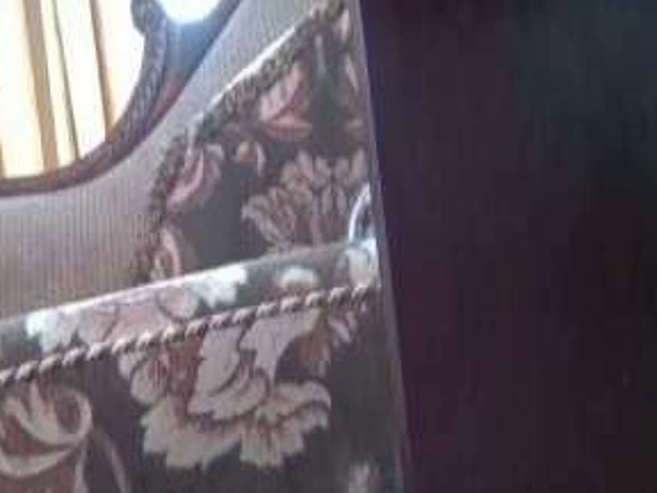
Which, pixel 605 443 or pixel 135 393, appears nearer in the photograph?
pixel 605 443

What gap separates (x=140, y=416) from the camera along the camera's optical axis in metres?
0.693

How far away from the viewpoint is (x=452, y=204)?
0.453 m

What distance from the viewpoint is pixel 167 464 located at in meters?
0.689

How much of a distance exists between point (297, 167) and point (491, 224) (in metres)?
0.947

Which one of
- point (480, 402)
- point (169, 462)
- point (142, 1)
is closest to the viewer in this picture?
point (480, 402)

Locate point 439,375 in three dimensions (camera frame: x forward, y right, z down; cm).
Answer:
(44.8, 6.3, 5.8)

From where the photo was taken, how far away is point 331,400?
2.381ft

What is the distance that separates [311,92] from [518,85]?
3.326 feet

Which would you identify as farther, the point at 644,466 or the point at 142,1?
the point at 142,1

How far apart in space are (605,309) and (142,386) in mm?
422

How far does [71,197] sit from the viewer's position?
1.622 metres

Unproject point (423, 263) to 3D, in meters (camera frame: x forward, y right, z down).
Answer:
(0.450, 0.053, 0.009)

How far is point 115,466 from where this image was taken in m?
0.681

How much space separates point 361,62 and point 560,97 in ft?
0.377

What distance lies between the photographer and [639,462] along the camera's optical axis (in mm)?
462

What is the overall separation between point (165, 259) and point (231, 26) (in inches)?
23.75

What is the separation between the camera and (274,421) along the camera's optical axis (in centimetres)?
71.2

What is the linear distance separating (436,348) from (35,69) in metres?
2.098

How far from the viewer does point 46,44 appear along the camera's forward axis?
2.250 meters

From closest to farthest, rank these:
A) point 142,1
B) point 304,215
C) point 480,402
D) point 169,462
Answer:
point 480,402 < point 169,462 < point 304,215 < point 142,1

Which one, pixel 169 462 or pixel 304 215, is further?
pixel 304 215

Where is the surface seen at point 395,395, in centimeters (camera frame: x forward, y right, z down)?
(45.5, 3.9, 6.8)
